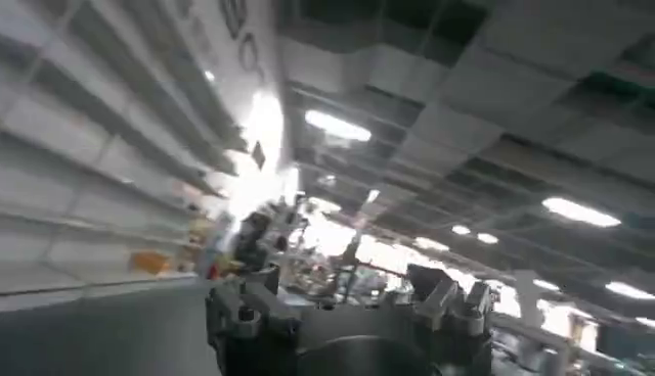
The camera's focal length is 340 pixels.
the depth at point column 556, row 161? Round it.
5.5 m
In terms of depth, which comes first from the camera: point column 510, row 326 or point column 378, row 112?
point column 510, row 326
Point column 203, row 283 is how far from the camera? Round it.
4.8 m
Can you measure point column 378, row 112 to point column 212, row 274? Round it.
4.2 m
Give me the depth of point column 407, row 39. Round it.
4.8 m
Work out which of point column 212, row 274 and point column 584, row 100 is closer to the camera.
point column 584, row 100
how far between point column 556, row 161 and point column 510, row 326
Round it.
4.6 m
